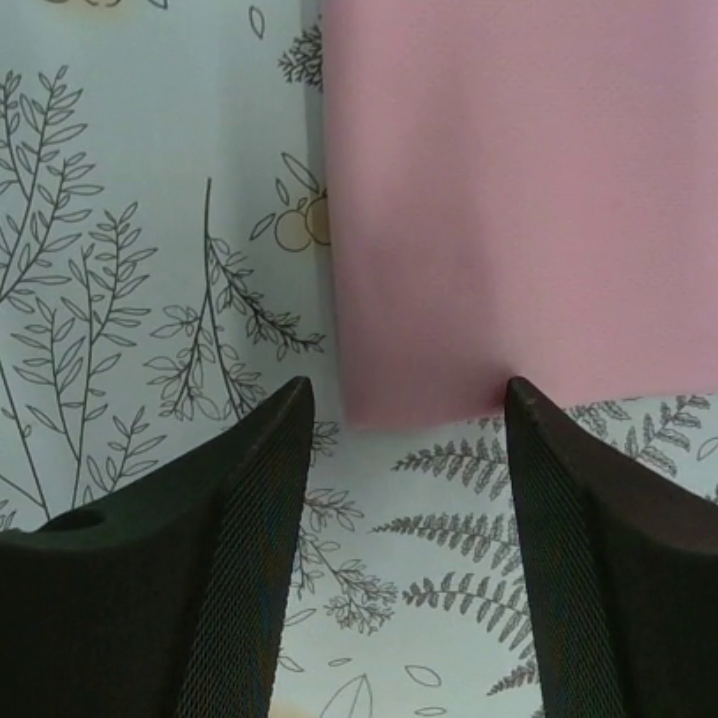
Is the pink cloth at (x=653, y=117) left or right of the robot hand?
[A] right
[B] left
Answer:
[A]
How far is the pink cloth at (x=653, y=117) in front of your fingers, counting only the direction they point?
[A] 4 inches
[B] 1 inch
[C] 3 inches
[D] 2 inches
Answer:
[D]
